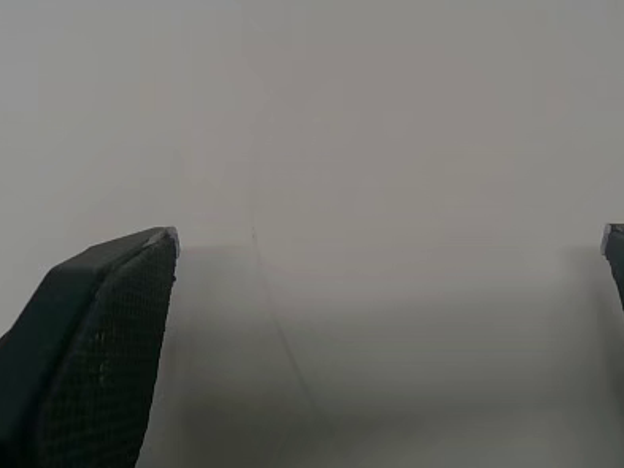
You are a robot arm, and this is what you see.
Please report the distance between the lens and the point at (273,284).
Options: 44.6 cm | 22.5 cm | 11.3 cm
11.3 cm
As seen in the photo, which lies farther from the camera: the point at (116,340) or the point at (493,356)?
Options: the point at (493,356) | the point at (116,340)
the point at (493,356)
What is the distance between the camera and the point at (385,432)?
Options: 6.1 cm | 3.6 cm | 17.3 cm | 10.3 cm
10.3 cm
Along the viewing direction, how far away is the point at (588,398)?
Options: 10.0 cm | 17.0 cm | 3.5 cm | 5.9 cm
10.0 cm
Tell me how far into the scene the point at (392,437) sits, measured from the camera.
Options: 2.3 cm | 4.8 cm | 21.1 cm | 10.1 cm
10.1 cm
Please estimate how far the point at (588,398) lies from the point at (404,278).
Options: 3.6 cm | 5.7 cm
3.6 cm
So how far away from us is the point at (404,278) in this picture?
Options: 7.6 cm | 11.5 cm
11.5 cm
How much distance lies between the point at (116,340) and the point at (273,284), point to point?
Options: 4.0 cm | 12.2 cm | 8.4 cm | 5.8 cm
4.0 cm
